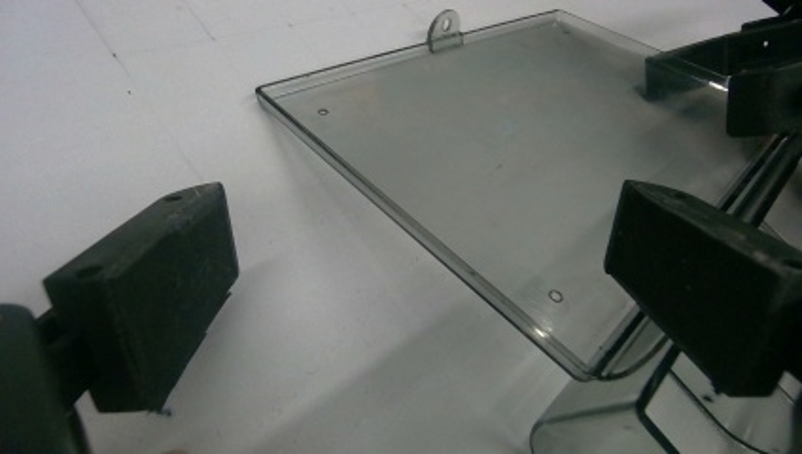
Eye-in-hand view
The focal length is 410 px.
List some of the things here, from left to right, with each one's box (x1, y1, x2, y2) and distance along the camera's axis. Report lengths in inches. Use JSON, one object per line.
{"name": "black plastic part", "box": [44, 183, 238, 412], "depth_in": 2.5}
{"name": "clear plastic tray", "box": [257, 11, 757, 380], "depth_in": 6.4}
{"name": "black plastic part", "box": [605, 182, 802, 395], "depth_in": 2.5}

